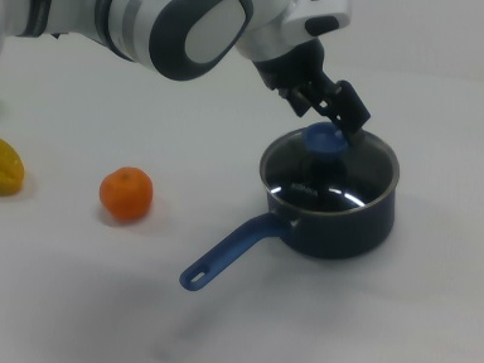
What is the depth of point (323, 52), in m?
0.82
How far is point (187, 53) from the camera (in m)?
0.68
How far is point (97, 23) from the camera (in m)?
0.75
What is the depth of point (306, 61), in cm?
79.7
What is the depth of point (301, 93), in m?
0.84
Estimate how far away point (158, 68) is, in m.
0.69
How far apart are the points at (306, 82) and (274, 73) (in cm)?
3.8
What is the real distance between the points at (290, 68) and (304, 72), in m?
0.02
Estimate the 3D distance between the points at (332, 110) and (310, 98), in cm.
2.7
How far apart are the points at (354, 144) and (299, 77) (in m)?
0.12
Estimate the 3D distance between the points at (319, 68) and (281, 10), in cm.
10.0
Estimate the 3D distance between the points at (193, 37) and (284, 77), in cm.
16.4
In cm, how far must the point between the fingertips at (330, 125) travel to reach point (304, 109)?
4.4
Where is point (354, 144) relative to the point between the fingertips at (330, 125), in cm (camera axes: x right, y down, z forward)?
1.8, 1.9, -4.3
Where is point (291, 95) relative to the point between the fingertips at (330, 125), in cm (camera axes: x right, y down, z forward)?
-4.5, -3.6, 1.0
